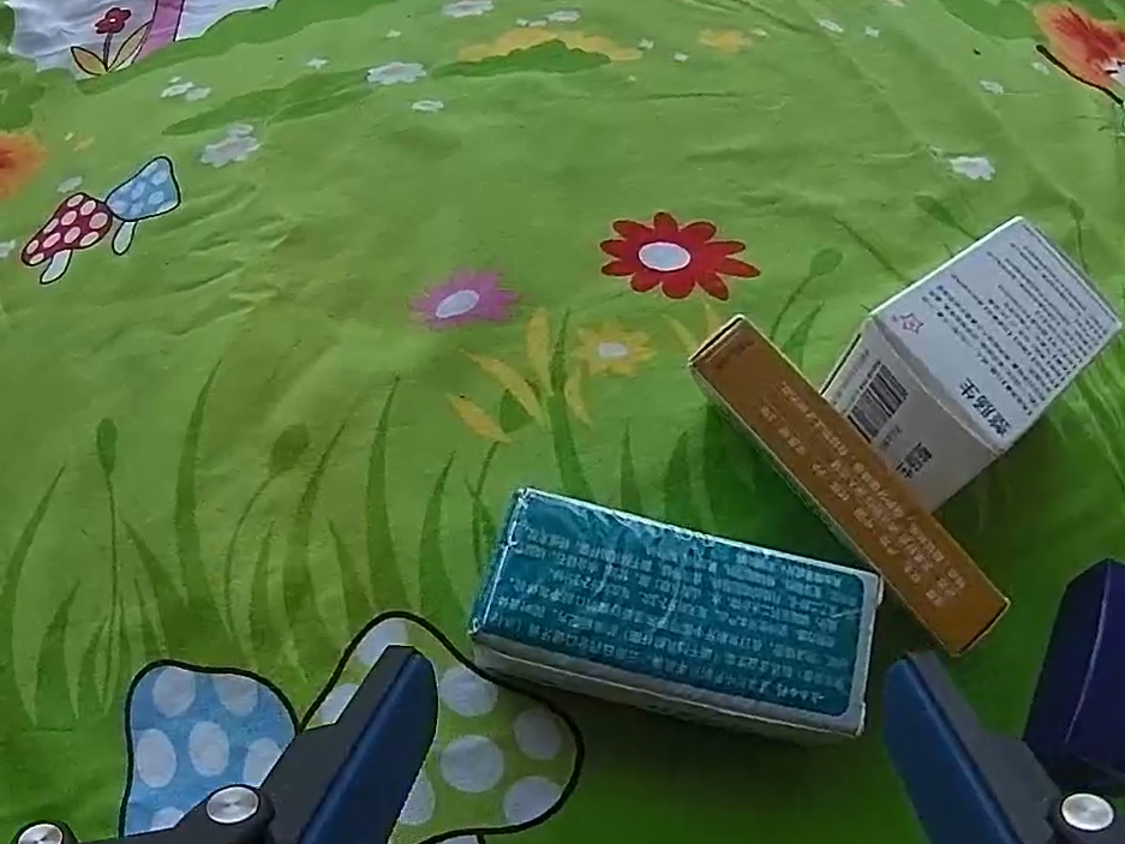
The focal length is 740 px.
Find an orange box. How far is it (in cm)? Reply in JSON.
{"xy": [850, 489], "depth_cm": 13.7}
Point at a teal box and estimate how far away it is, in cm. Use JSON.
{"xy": [682, 627], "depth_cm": 12.3}
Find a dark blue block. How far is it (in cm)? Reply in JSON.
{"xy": [1108, 687], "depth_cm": 13.2}
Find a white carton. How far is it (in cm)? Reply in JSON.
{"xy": [982, 363], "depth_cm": 14.2}
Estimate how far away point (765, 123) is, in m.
0.232
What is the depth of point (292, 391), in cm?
16.3
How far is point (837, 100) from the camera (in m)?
0.245
